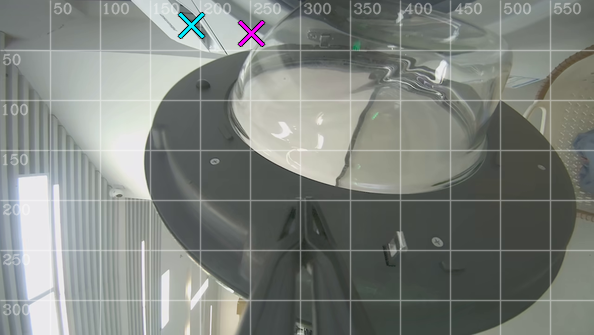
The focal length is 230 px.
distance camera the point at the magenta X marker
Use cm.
39.3
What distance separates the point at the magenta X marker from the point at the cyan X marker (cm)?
10.2
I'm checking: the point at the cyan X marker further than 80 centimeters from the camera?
no
